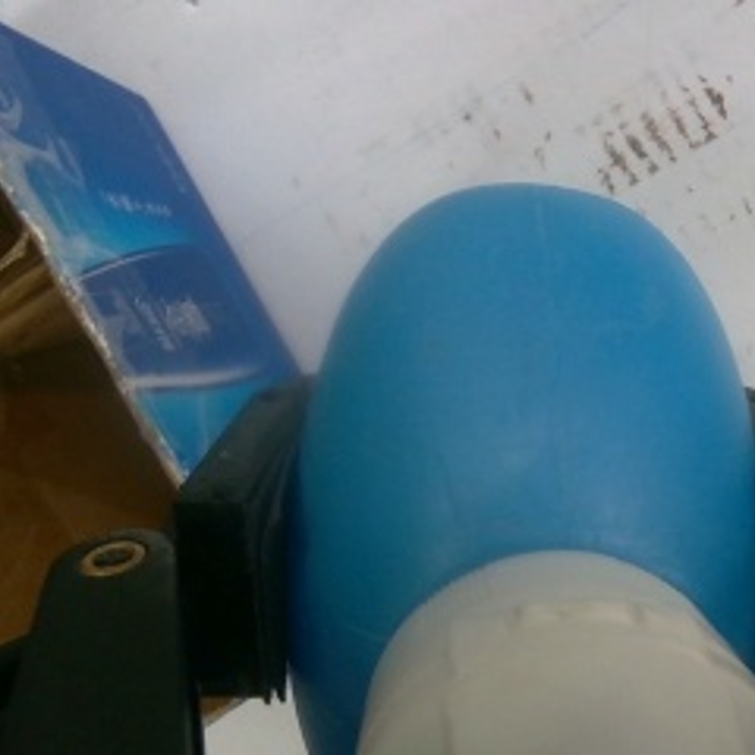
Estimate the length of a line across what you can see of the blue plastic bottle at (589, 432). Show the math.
True size: about 5.6 cm
Endpoints: (304, 493), (744, 400)
Size in pixels = sqrt((744 - 304)^2 + (493 - 400)^2) = 450 px
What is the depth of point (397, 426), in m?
0.08
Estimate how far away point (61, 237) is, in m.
0.21
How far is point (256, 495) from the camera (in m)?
0.07
